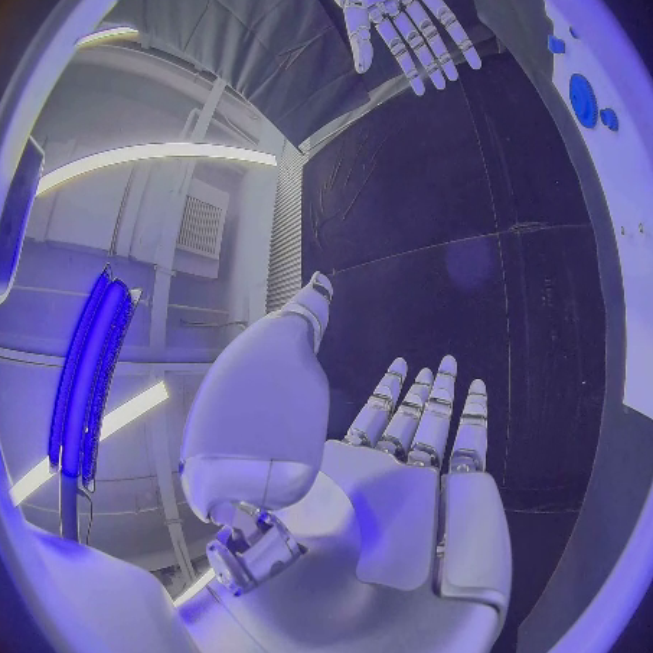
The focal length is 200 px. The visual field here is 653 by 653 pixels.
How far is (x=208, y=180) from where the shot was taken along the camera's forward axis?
61.63 inches

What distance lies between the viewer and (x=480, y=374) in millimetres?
486

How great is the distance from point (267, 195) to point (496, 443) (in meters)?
2.015

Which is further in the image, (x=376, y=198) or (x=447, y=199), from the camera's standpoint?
(x=376, y=198)

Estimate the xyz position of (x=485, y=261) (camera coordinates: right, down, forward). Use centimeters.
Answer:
(49.0, -16.6, 47.8)

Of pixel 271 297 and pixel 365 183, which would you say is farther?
pixel 271 297

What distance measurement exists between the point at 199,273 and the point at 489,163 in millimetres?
2068

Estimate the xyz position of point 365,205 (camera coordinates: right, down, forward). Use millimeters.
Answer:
(176, -449, 832)

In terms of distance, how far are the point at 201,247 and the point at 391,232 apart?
5.487 feet

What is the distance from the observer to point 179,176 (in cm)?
128.9

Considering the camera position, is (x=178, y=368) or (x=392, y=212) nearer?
(x=392, y=212)

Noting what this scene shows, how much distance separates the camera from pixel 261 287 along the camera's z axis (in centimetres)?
154.2

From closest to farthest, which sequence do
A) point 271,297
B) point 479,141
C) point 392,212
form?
point 479,141, point 392,212, point 271,297

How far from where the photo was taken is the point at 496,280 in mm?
454

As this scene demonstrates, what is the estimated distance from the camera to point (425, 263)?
0.627 m

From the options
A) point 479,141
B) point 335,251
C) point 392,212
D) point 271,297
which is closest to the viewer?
point 479,141

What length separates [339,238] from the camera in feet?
3.092

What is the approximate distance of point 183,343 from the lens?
152.4cm

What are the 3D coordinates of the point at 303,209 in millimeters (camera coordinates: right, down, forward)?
(-152, -601, 1177)

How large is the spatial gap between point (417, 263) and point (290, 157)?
4.386ft

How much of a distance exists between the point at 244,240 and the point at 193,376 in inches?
44.68

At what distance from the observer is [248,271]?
1.685 m

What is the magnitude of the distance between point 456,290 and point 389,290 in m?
0.251
